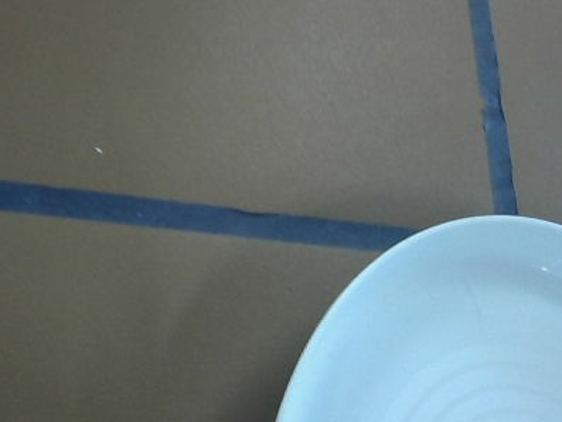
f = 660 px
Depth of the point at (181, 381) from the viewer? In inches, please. 7.5 in
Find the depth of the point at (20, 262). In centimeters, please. 18.5 cm
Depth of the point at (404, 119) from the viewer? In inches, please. 9.6 in
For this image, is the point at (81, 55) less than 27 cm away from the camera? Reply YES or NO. YES
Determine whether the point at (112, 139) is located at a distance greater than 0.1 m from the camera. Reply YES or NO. YES
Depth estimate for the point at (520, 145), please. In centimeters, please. 25.7 cm
